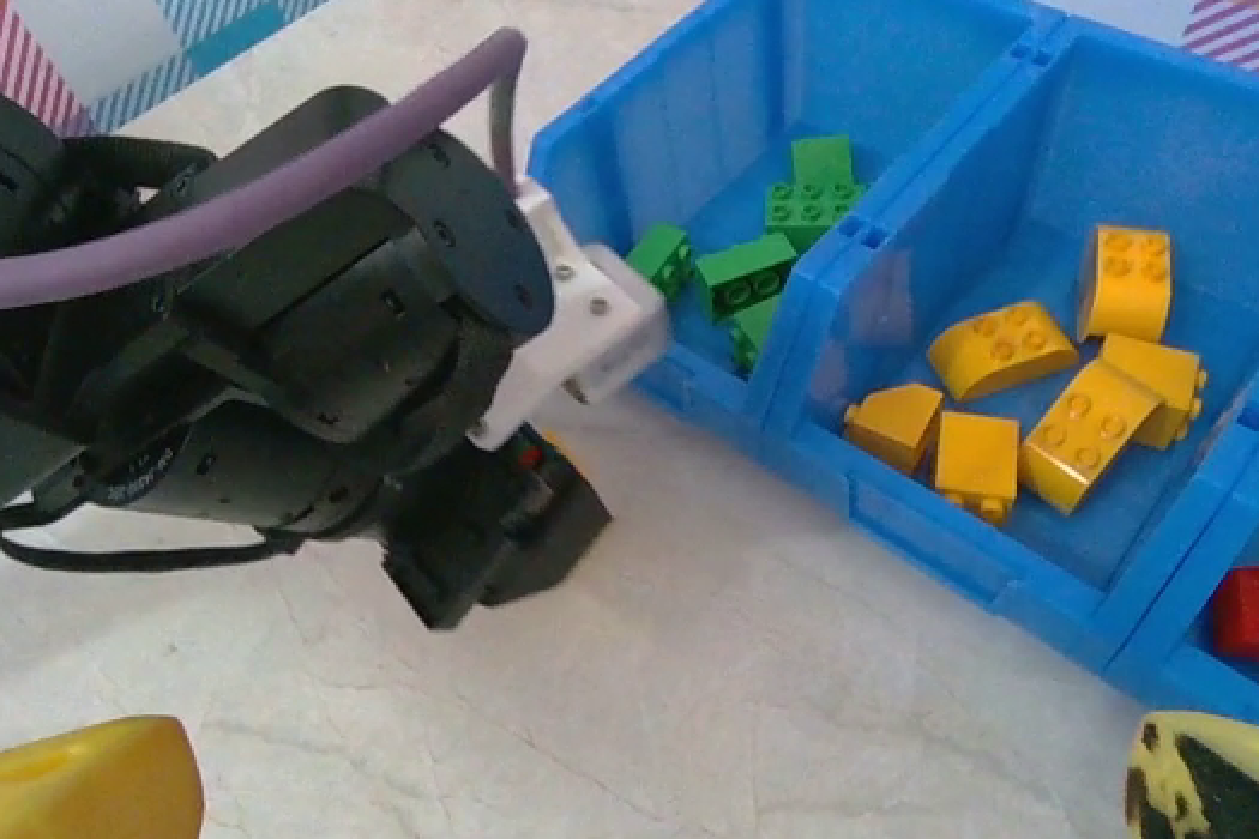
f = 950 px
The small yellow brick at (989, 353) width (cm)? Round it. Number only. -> 4
